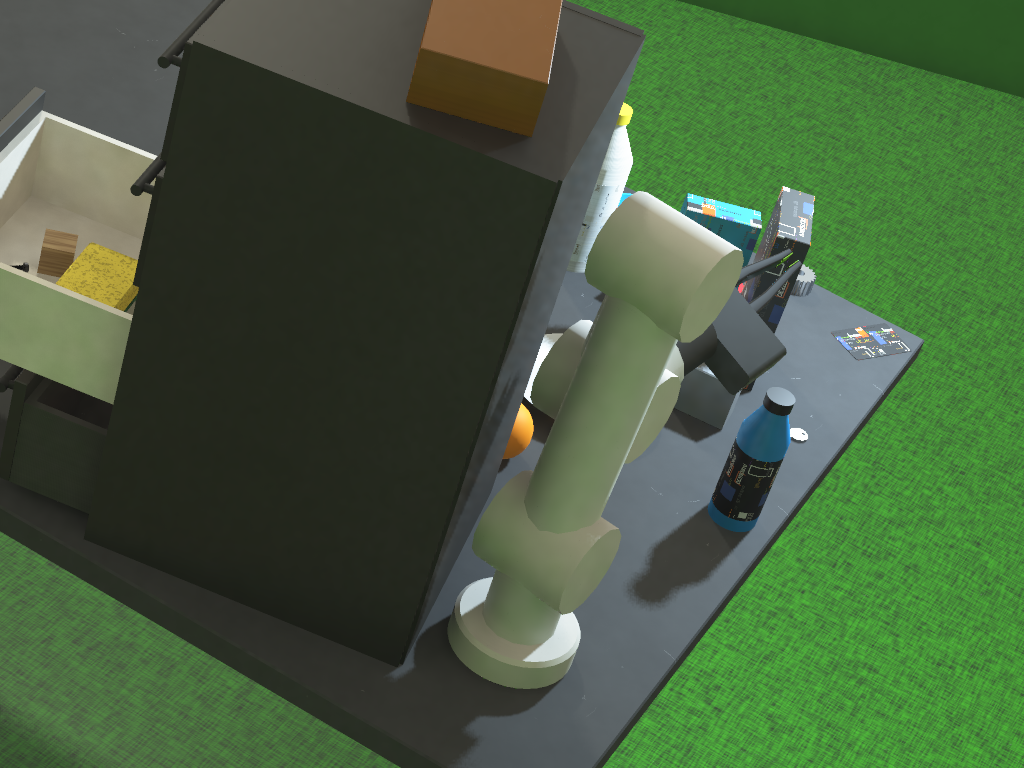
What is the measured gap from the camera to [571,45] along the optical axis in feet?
7.28

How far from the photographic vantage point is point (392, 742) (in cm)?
227.8

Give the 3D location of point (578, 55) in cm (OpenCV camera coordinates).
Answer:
(5.7, -28.3, 220.9)

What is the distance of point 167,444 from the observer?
2285 mm

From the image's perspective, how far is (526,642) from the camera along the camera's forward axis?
7.750 feet

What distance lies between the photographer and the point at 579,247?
9.588 ft

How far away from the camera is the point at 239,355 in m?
2.21

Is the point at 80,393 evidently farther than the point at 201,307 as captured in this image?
Yes

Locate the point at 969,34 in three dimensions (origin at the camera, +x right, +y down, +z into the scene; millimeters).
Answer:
(999, -763, 5606)

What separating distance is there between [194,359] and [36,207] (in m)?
0.37

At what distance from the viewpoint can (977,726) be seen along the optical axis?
12.958ft

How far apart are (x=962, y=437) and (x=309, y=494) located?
8.186 ft

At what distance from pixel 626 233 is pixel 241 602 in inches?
20.30

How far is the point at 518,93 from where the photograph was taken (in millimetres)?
2056

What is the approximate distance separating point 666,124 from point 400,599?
298.3cm

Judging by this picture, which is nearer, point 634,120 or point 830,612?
point 830,612

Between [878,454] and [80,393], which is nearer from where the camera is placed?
[80,393]
